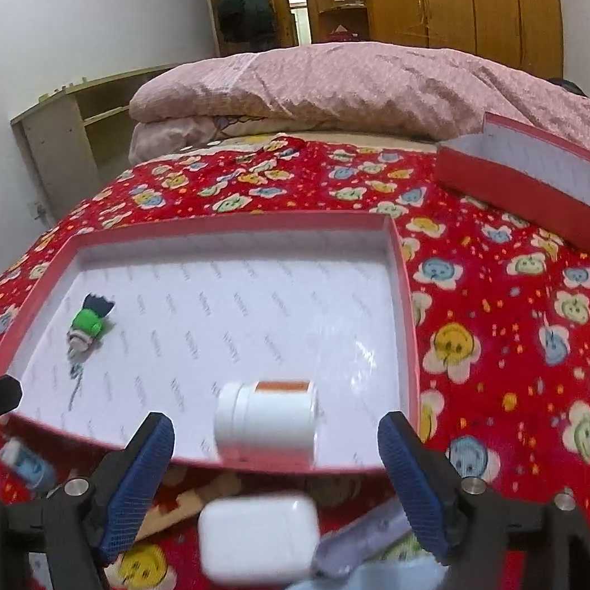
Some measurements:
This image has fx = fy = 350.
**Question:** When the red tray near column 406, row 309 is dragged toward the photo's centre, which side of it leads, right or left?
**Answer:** left

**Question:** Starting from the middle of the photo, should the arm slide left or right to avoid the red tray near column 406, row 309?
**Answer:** left

